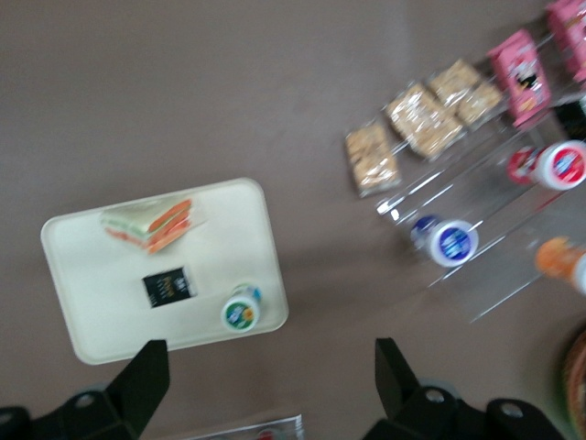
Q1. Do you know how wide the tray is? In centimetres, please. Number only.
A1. 26.9

